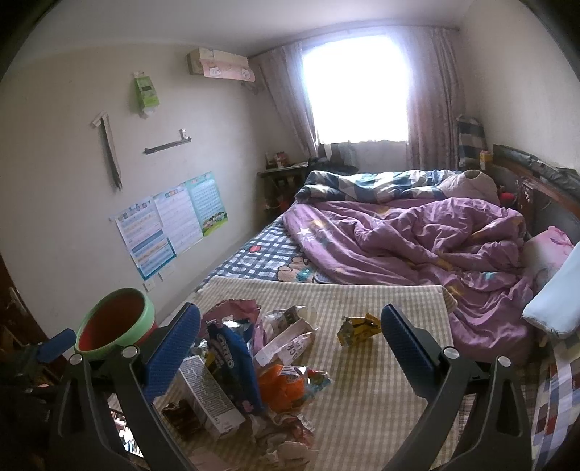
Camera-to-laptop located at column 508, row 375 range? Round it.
I can't find the laptop in this picture.
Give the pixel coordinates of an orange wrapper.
column 286, row 390
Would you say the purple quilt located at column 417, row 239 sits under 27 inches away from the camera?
Nope.
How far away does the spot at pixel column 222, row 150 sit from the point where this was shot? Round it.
It's 87 inches away.
